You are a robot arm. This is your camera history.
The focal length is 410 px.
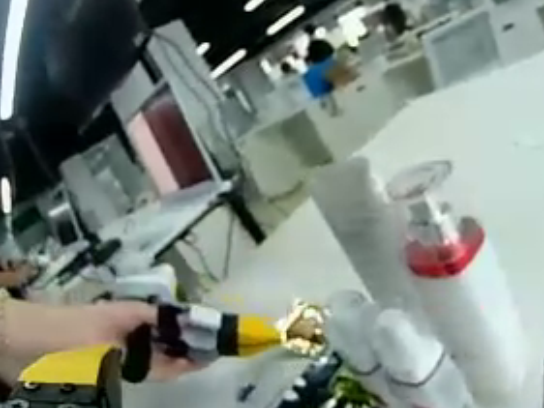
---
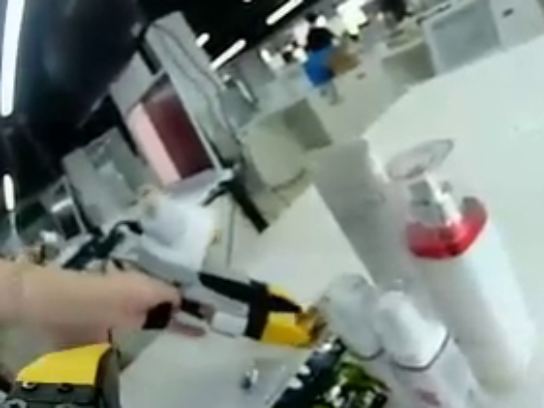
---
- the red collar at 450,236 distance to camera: 187 millimeters
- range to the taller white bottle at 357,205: 228 millimeters
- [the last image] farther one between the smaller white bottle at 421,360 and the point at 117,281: the point at 117,281
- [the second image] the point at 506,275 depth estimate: 198 millimeters
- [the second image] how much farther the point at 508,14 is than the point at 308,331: 1452 millimeters
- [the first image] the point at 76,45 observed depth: 806 millimeters
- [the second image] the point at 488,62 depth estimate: 913 millimeters
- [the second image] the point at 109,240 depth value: 947 millimeters
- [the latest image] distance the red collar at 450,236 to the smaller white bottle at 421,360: 65 millimeters
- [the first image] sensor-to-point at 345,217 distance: 236 millimeters
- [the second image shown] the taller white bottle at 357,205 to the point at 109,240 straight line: 852 millimeters
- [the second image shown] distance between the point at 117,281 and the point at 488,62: 996 millimeters
